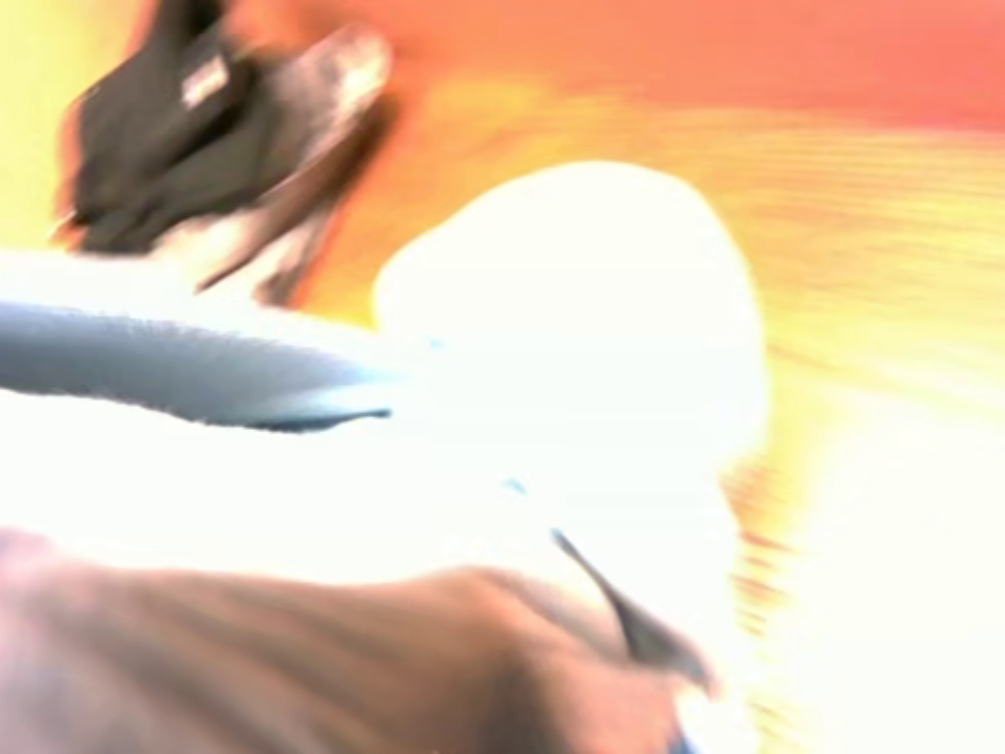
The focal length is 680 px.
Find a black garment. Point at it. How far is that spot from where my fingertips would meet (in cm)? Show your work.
Where the fingertips would meet: at (423, 623), depth ~ 9.5 cm
Black garment: at (183, 112), depth ~ 53.4 cm
Ahead = object depth - fingertip depth = 53.4 - 9.5 = 43.9 cm
Right of the fingertips ~ -19.1 cm
Down from the fingertips ~ -24.2 cm
Total distance = sqrt(ahead**2 + right**2 + down**2) = sqrt(43.9**2 + (-19.1)**2 + (-24.2)**2) = 53.6 cm
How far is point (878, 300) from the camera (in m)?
0.366
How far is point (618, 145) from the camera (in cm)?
49.4
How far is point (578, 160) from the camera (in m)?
0.506
